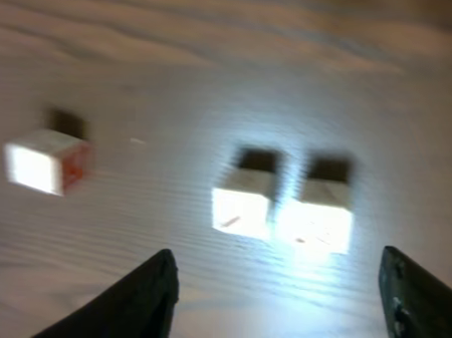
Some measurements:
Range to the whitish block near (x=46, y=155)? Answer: Around 20.1 cm.
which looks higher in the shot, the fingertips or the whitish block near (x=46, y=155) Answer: The whitish block near (x=46, y=155).
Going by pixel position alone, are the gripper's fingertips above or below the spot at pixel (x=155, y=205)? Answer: Below.
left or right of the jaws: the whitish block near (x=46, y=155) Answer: Left.
